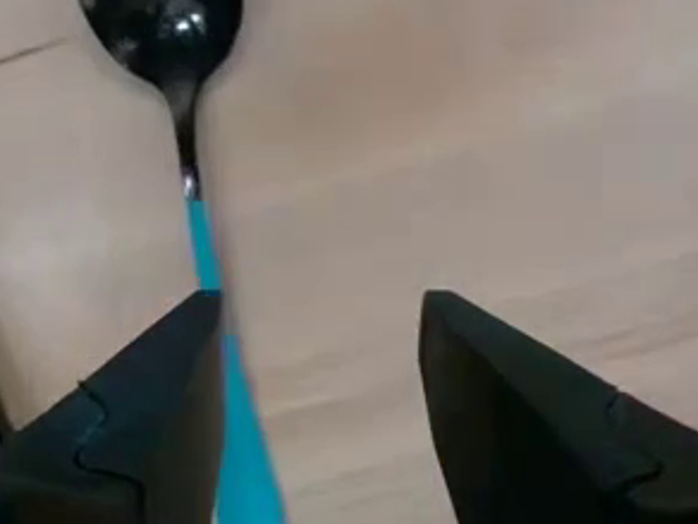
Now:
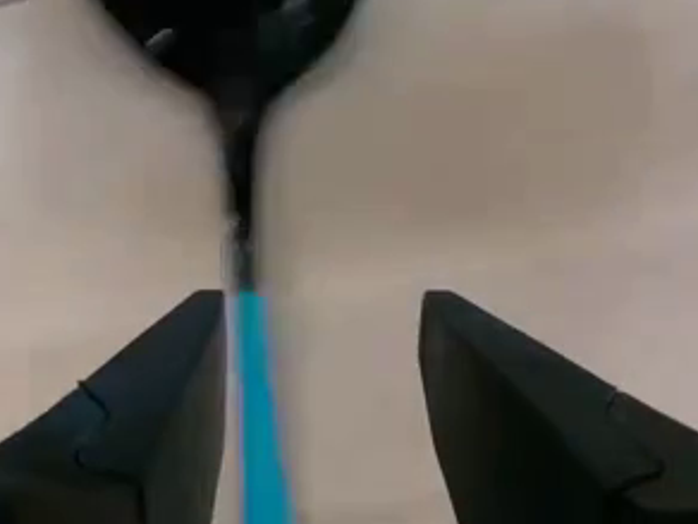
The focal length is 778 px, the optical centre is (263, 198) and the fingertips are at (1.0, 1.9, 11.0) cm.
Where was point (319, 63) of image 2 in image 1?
[224, 62]
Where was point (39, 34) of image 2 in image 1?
[68, 64]
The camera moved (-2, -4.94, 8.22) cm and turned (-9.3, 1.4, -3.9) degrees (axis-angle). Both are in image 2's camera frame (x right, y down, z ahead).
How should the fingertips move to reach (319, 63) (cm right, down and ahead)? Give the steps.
Same point in image 1: (224, 62)
Lens distortion: small
Without the rotation = (224, 62) rotated by (9.3, -1.4, 3.9) degrees = (217, -77)
Disparity in y = -77 − 63 = -140 px
Pixels from centre = -77 − 198 = -275 px
Depth = (focal length × move down − pixels from centre × move ahead) ÷ disparity = (778 × (-4.94) − (-275) × 8.22) ÷ (-140) = (-3843.32 − (-2260.5)) ÷ (-140) = -1582.82 ÷ (-140) = 11.3 cm
Right of the camera = (x − centre x) × depth ÷ focal length = (319 − 263) × 11.3 ÷ 778 = 0.8 cm
Down from the camera = (y − centre y) × depth ÷ focal length = (63 − 198) × 11.3 ÷ 778 = -2.0 cm
From the fingertips = (right, down, depth) − fingertips = (0.8, -2.0, 11.3) − (1.0, 1.9, 11.0) = (-0.2, -3.9, 0.3) cm
Between the fingers? no
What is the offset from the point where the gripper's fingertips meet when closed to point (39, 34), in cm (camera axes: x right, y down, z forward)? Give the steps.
Same point in image 1: (68, 64)
Lens distortion: small
Without the rotation = (68, 64) rotated by (9.3, -1.4, 3.9) degrees = (53, -87)
Disparity in y = -87 − 34 = -121 px
Pixels from centre = -87 − 198 = -285 px
Depth = (focal length × move down − pixels from centre × move ahead) ÷ disparity = (778 × (-4.94) − (-285) × 8.22) ÷ (-121) = (-3843.32 − (-2342.7)) ÷ (-121) = -1500.62 ÷ (-121) = 12.4 cm
Right of the camera = (x − centre x) × depth ÷ focal length = (39 − 263) × 12.4 ÷ 778 = -3.6 cm
Down from the camera = (y − centre y) × depth ÷ focal length = (34 − 198) × 12.4 ÷ 778 = -2.6 cm
From the fingertips = (right, down, depth) − fingertips = (-3.6, -2.6, 12.4) − (1.0, 1.9, 11.0) = (-4.6, -4.5, 1.4) cm
Between the fingers? no
